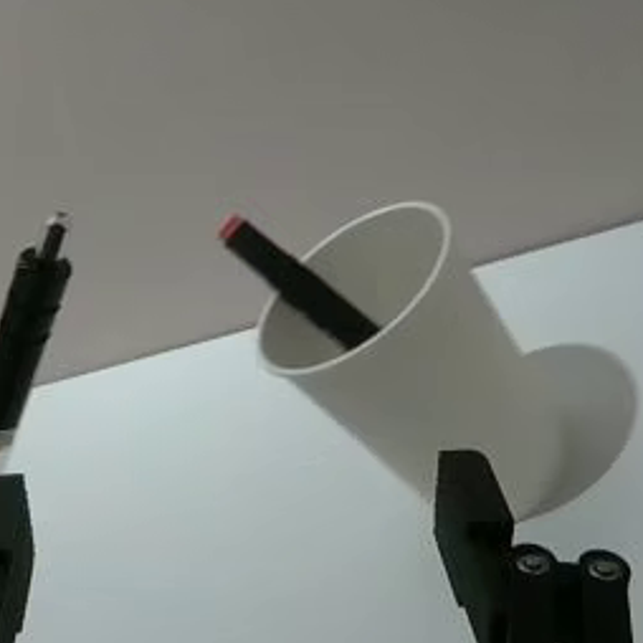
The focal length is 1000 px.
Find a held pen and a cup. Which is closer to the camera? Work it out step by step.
Held pen: pixel (16, 335), depth ≈ 21.7 cm
Cup: pixel (406, 353), depth ≈ 34.7 cm
Compare the depths: 21.7 < 34.7
Closer: held pen
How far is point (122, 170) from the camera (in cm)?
60.0
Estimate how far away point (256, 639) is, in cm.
45.0
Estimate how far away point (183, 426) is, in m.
0.617
